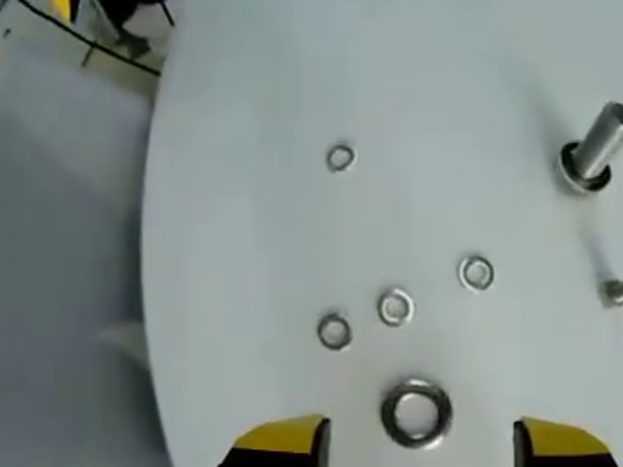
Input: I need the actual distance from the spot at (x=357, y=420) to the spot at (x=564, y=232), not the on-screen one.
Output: Somewhere around 15.3 cm.
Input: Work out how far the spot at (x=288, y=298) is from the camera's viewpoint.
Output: I'd say 20.1 cm.
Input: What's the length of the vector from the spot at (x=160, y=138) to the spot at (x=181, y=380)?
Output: That's roughly 18.4 cm.
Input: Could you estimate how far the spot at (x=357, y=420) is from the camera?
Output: About 16.8 cm from the camera.
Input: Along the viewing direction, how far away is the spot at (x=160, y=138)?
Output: That's 28.0 cm.
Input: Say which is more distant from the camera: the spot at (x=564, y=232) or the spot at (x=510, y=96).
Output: The spot at (x=510, y=96) is more distant.
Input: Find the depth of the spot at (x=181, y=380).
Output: Somewhere near 20.2 cm.
